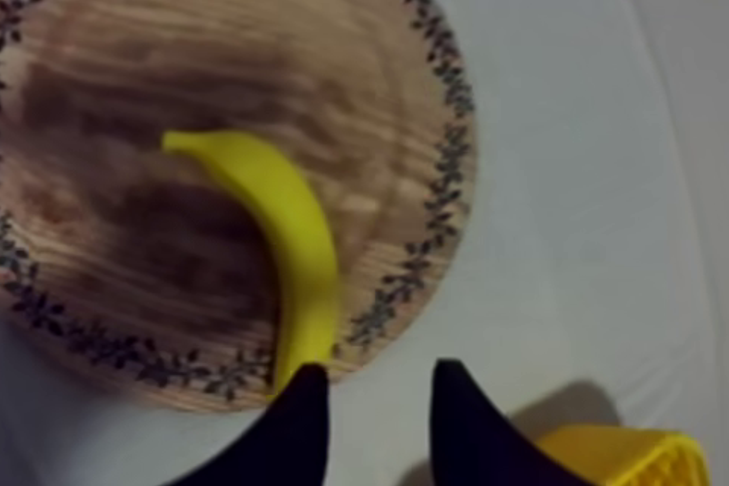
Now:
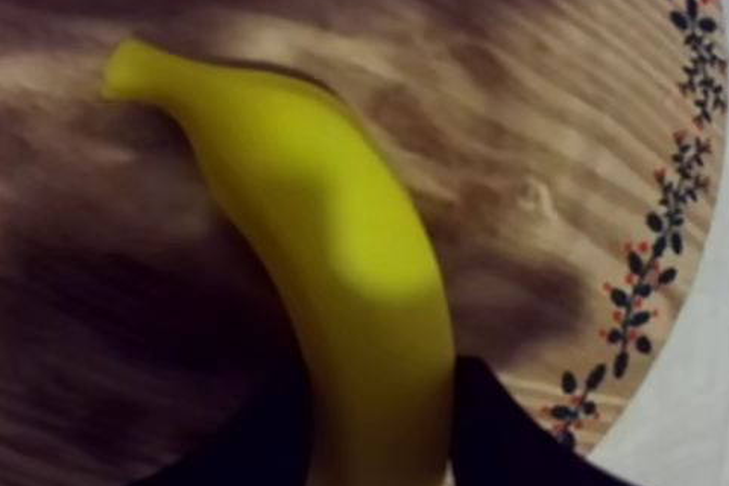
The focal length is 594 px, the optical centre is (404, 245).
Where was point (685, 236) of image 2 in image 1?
[462, 174]
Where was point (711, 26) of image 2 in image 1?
[459, 71]
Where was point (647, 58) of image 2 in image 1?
[423, 91]
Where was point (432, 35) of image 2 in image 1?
[320, 92]
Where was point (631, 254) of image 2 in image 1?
[431, 183]
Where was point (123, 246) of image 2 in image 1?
[198, 183]
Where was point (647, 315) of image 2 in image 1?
[449, 214]
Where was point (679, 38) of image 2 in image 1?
[440, 79]
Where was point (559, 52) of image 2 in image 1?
[378, 94]
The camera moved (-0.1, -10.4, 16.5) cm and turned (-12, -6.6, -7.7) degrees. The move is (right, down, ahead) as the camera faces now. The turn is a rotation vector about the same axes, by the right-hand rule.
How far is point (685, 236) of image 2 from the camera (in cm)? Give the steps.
Same point in image 1: (462, 174)
Lens distortion: too large to triangulate
Depth by eye ~ 16.6 cm
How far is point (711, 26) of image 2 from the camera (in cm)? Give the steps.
Same point in image 1: (459, 71)
Lens distortion: too large to triangulate
Depth by eye ~ 15.3 cm
